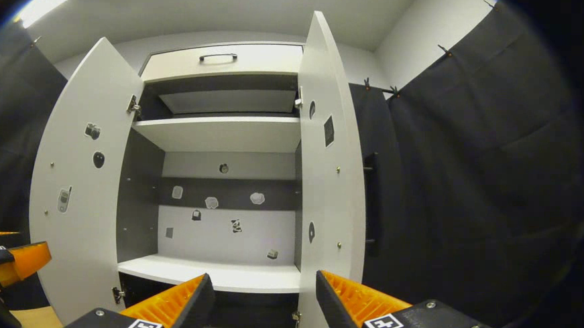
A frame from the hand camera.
If I'm looking through this camera, how far away is the spot at pixel (430,104)?
963 mm
whether the spot at pixel (96,71) is farther from the viewer than the spot at pixel (322,325)
Yes or no?
Yes
Give the 3D distance separating the spot at pixel (124,146) and the spot at pixel (422,158).
1269 mm
How far away does the spot at pixel (116,156) sit from the point where this was shot?
423 mm
The spot at pixel (351,201) and the spot at pixel (96,71): distance?
586 mm
For the spot at pixel (351,201) and the spot at pixel (422,158), whose distance to the camera is larger?
The spot at pixel (422,158)
What's the depth to the spot at pixel (124,146)?
464 mm
